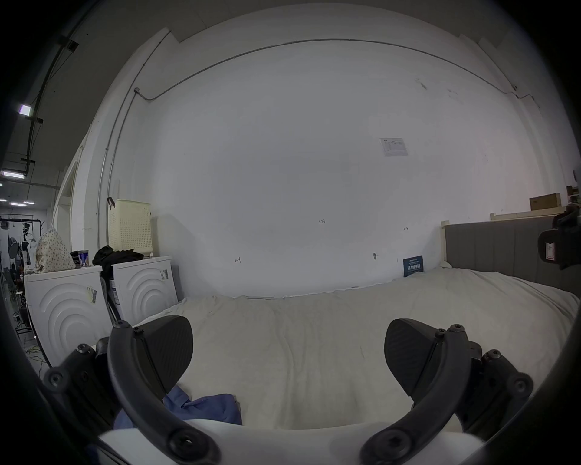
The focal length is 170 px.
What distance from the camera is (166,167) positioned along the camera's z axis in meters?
1.356

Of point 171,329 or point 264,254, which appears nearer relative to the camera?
point 171,329

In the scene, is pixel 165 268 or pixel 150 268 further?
pixel 165 268

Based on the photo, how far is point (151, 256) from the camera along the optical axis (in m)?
1.203

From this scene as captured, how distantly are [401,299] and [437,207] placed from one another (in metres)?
0.870

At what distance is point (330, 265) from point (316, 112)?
1.184 metres

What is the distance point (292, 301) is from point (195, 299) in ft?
2.310

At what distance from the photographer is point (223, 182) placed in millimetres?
1251

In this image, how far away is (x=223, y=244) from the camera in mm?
1250

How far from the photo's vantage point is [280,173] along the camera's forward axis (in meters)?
1.189

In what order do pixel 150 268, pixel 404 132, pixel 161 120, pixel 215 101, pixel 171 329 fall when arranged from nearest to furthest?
pixel 171 329 < pixel 150 268 < pixel 404 132 < pixel 215 101 < pixel 161 120

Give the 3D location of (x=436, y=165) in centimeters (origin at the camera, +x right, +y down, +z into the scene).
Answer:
(120.7, -56.5, 101.4)

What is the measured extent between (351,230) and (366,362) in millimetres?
875

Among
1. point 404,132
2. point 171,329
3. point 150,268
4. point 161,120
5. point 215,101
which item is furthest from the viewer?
point 161,120

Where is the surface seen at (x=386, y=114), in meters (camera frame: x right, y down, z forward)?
(0.801, -1.000, 1.075)

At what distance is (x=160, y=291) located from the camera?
39.79 inches

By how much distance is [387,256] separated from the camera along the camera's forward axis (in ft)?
3.549

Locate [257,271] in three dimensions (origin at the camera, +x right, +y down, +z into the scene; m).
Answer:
(-0.236, 0.275, 1.206)

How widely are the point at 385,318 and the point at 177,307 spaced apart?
45.47 inches

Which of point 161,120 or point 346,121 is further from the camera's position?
point 161,120

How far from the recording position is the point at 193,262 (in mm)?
1295

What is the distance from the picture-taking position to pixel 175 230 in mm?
1327

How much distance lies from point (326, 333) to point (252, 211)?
934 mm
